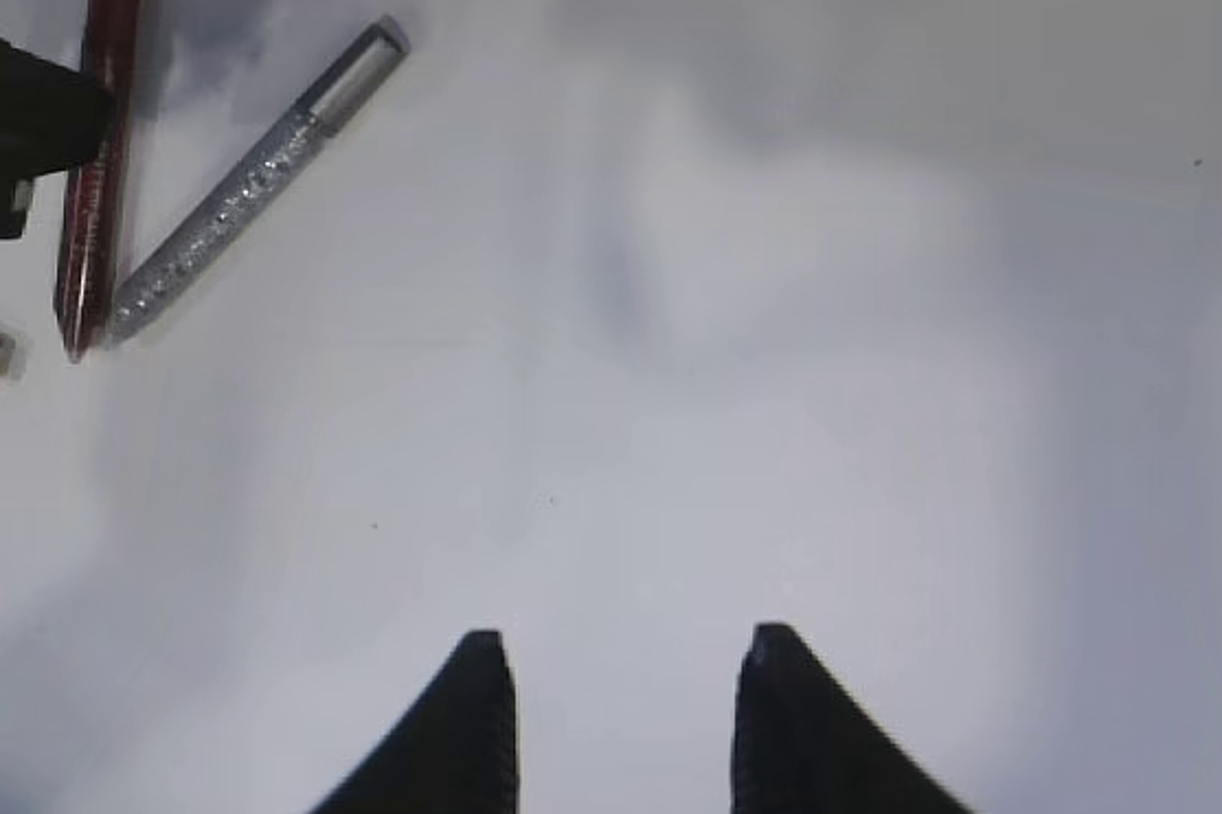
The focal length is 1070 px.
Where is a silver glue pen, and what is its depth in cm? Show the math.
Position in the image: (338, 95)
Edges: (108, 337), (400, 30)
Span in pixels = √((400 - 108)² + (337 - 30)²) = 424 px
Physical span ≈ 13.1 cm
Depth = focal length × physical span / span in pixels = 1070 × 13.1 / 424 = 33.1 cm
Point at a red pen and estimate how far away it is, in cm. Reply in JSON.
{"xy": [99, 270], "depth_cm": 33.5}
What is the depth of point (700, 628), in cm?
32.1
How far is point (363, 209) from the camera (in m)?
0.32
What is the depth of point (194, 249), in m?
0.32
